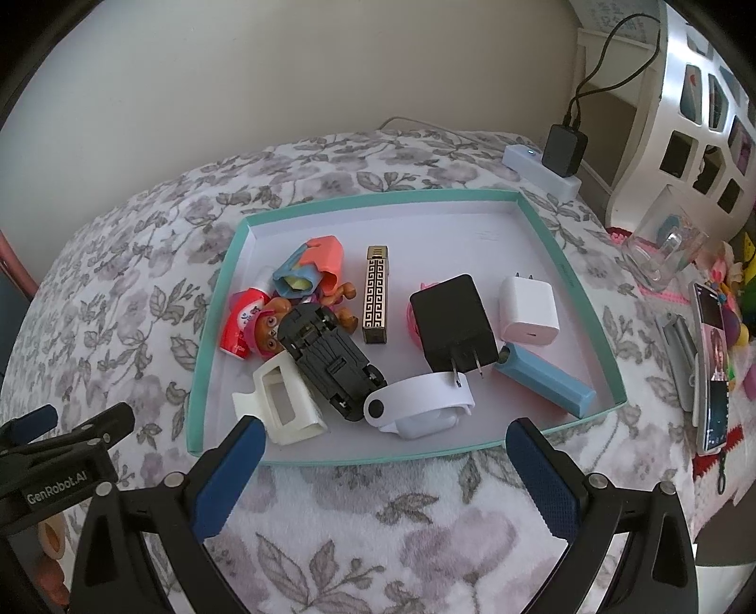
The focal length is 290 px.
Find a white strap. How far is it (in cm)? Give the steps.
Position in the image: (421, 402)
Edges: (366, 421), (471, 392)
Size in the image = √((471 - 366)² + (421 - 392)²) = 109 px
True size ≈ 5.8 cm
Depth = focal length · true size / size in the image = 290 · 5.8 / 109 = 15.4 cm
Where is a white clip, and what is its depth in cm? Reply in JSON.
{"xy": [284, 402], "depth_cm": 17.0}
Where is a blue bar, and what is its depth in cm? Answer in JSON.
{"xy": [548, 380], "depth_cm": 14.7}
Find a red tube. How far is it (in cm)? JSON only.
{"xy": [241, 326], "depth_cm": 19.6}
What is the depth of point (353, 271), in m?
0.246
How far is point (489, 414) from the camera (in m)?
0.177
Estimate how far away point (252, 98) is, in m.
0.372
